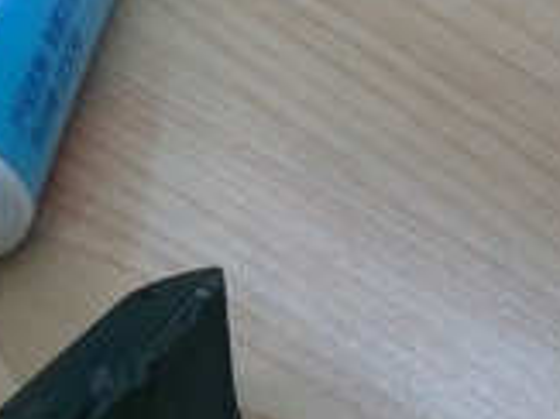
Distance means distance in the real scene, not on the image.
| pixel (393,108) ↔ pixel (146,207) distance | 5 centimeters |
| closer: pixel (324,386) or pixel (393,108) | pixel (324,386) |
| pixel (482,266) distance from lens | 11 centimeters |
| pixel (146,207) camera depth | 13 centimeters |
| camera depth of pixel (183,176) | 13 centimeters |
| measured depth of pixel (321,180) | 13 centimeters |
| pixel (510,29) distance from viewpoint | 14 centimeters |
